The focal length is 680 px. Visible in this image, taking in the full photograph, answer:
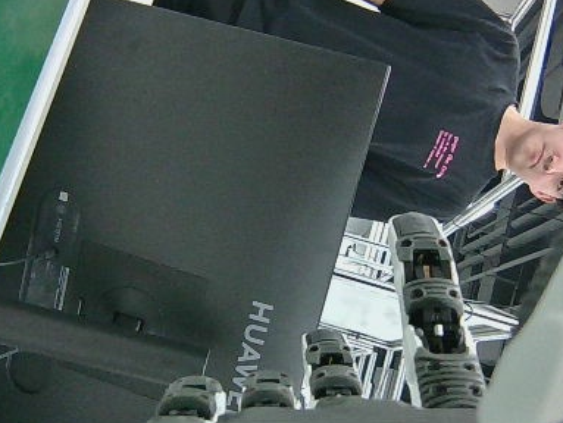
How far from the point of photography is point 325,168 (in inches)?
21.85

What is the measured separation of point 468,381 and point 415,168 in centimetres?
141.2

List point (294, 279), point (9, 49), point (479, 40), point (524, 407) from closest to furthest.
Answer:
point (524, 407)
point (9, 49)
point (294, 279)
point (479, 40)

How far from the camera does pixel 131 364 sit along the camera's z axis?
51.5 cm

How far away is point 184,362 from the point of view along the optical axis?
0.52m

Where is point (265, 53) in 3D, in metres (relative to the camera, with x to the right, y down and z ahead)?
(-0.013, -0.127, 0.556)

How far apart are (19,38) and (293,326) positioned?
15.78 inches

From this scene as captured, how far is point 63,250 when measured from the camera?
60.6 centimetres

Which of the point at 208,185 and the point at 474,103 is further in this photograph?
the point at 474,103

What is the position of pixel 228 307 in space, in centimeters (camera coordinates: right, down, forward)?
(-4.5, 8.2, 57.9)

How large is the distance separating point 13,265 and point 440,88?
3.727 ft

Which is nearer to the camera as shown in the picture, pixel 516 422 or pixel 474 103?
pixel 516 422

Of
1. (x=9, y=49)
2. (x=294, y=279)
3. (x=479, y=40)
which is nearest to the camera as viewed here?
(x=9, y=49)

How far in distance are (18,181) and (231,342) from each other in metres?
0.36

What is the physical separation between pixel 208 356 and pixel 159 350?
0.04m

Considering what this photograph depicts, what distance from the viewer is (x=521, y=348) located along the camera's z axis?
0.277ft

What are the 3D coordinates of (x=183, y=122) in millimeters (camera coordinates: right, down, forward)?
(-82, -74, 574)

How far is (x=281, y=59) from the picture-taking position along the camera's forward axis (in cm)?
55.3

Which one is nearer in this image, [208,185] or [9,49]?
[9,49]

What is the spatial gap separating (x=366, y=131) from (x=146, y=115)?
186 mm

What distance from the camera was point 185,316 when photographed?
1.925ft

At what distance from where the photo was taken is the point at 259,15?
1452 mm

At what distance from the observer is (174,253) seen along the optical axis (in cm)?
58.4
